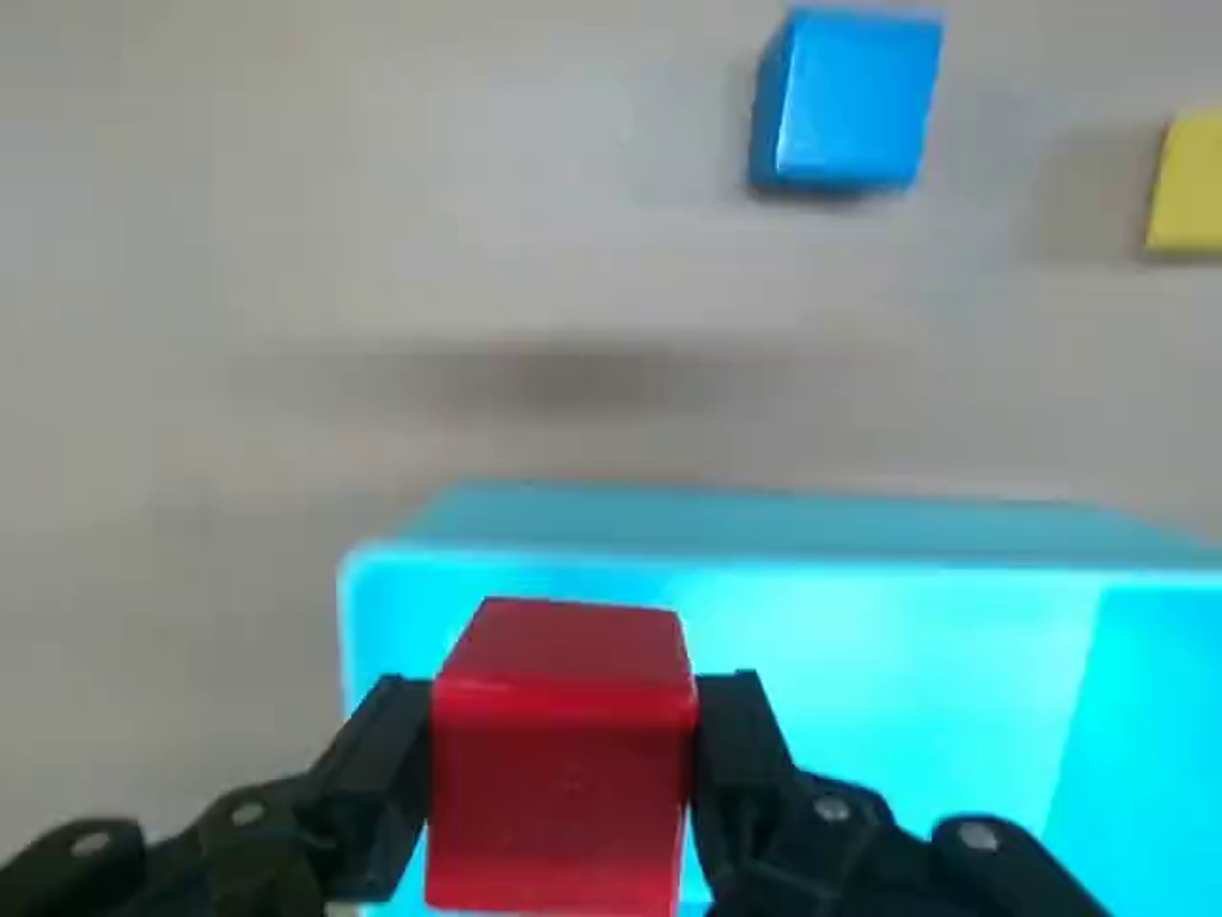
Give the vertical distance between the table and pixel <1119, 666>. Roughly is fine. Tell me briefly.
Measured up from the table, pixel <1119, 666> is at 2 cm.

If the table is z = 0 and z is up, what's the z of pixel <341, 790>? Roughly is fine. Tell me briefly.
Relative to the table, the height of pixel <341, 790> is 22 cm.

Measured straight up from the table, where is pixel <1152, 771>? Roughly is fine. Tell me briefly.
Measured up from the table, pixel <1152, 771> is at 5 cm.

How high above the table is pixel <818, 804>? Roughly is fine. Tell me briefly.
Pixel <818, 804> is 23 cm above the table.

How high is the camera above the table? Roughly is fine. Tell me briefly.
The camera is 31 cm above the table.

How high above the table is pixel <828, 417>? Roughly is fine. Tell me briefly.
Relative to the table, the height of pixel <828, 417> is 0 cm.

